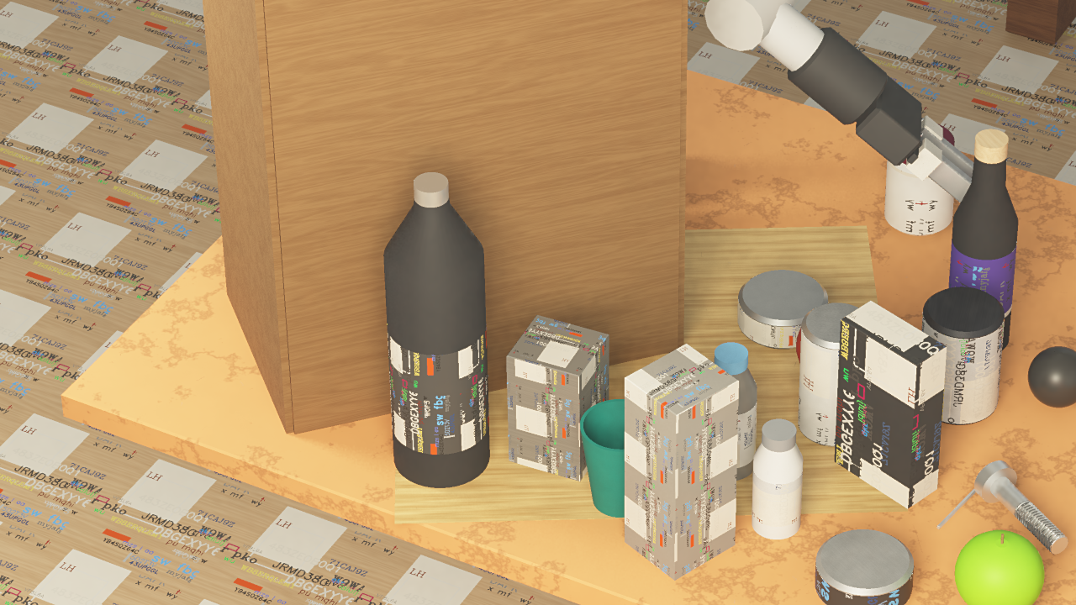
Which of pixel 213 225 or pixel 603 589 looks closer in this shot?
pixel 603 589

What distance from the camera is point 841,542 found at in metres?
3.314

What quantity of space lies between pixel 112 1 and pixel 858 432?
6.774ft

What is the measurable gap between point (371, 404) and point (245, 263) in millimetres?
175

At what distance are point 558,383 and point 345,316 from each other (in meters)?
0.208

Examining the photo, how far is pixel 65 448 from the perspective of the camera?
14.638 ft

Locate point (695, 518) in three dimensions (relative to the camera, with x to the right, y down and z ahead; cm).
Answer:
(13.7, 18.7, 330.3)

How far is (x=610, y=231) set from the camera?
3.466m

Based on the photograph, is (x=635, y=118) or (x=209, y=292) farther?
(x=209, y=292)

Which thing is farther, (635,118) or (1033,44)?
(1033,44)

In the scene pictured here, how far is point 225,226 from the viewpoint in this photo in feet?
11.752

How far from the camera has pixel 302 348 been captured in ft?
11.267

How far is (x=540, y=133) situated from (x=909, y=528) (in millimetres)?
480

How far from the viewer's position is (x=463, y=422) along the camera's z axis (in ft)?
11.123

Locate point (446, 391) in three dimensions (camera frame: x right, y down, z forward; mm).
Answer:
(-81, 78, 3361)

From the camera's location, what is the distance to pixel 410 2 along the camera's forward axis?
324.4 centimetres

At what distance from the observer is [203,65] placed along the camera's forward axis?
5074 mm

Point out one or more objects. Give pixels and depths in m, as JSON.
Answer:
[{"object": "box", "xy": [554, 394], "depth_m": 3.383}]
